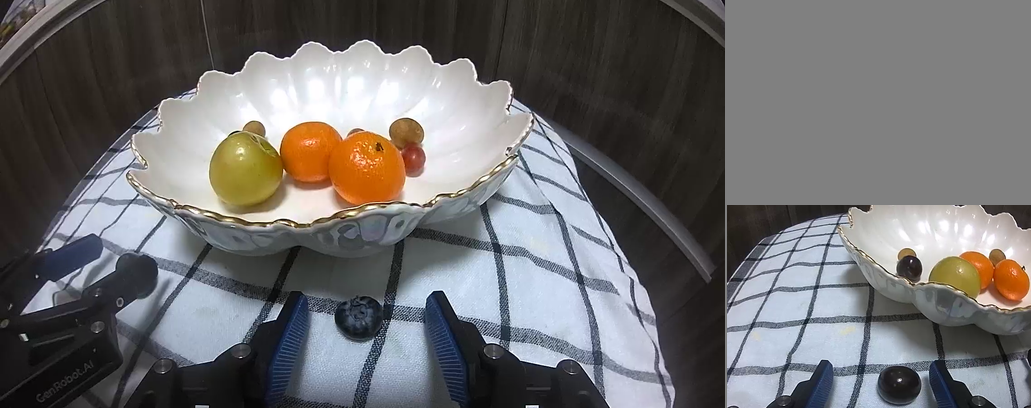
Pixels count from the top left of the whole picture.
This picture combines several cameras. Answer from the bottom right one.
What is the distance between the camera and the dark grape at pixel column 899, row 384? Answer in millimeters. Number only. 111
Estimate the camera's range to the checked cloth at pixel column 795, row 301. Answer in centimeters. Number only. 19.3
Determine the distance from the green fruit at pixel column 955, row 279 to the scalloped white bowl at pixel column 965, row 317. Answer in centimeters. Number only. 4.4
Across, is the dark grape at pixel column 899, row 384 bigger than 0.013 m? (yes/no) yes
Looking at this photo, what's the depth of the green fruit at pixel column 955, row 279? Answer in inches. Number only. 5.7
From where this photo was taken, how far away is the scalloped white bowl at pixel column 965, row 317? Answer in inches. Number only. 4.5
